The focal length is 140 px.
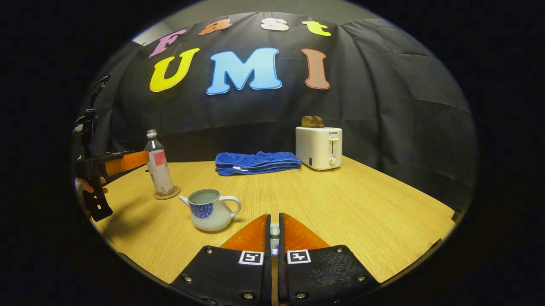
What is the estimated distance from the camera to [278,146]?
689 millimetres

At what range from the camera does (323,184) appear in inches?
13.96

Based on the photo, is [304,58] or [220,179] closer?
[220,179]

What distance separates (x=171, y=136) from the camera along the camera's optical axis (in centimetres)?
58.7

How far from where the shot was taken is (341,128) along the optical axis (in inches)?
27.65

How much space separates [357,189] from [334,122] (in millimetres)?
522

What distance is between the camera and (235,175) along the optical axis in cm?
46.5

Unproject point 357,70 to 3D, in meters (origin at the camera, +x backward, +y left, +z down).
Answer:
(-0.540, -0.512, -0.600)

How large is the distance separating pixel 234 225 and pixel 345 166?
0.485m

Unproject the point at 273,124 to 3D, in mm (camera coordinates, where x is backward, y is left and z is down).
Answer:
(-652, -6, -183)

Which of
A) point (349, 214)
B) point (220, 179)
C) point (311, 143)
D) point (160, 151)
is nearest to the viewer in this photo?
point (349, 214)

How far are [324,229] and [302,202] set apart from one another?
0.333 feet

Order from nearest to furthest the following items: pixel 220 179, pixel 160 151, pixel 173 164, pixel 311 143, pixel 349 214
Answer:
pixel 349 214 < pixel 160 151 < pixel 220 179 < pixel 311 143 < pixel 173 164

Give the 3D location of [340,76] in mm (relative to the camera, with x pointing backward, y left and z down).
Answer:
(-619, -414, -560)

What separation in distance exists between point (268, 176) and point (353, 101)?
0.663m

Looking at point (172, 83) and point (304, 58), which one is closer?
point (172, 83)

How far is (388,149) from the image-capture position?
0.515 meters

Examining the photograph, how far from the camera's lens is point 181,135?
1.963ft

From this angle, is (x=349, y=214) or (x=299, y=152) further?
(x=299, y=152)

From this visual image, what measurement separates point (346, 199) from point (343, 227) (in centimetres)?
10.6

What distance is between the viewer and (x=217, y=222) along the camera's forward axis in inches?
6.83

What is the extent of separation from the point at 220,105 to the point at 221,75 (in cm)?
19.1

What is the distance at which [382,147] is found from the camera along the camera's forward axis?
0.545 metres
